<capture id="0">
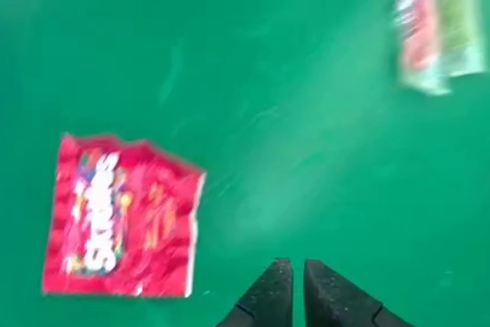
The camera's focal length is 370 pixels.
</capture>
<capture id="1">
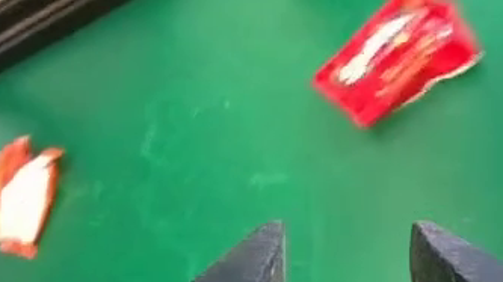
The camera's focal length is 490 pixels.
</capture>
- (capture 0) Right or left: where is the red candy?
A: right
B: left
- B
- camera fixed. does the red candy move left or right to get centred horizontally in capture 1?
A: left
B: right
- A
